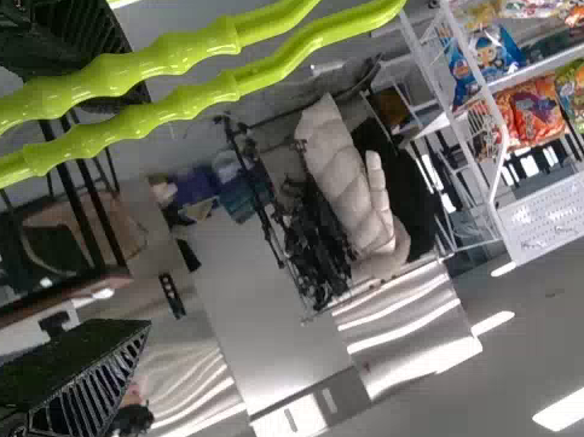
Query: How far is it from pixel (571, 60) over to pixel (502, 297)?
A) 785 cm B) 520 cm C) 1184 cm
Result: B) 520 cm
Query: Does pixel (316, 130) lie beyond 140 cm of the camera?
A) No B) Yes
Result: B) Yes
Query: I want to know how far pixel (571, 60) is from the camera.
A) 148 cm B) 79 cm C) 42 cm D) 22 cm
Result: A) 148 cm
Query: How far does the camera sit from pixel (431, 245)?
A) 1261 cm B) 2461 cm C) 647 cm D) 331 cm
Result: D) 331 cm
Query: What's the camera depth reading for pixel (77, 289)?
A) 83 cm B) 299 cm C) 158 cm D) 44 cm
Result: C) 158 cm
Query: Any idea how far pixel (480, 402) is from pixel (316, 130)?
A) 243 cm B) 116 cm C) 509 cm
Result: A) 243 cm
Query: Given pixel (480, 402) and pixel (543, 326), return the one farther from the camera.
A) pixel (480, 402) B) pixel (543, 326)
Result: B) pixel (543, 326)
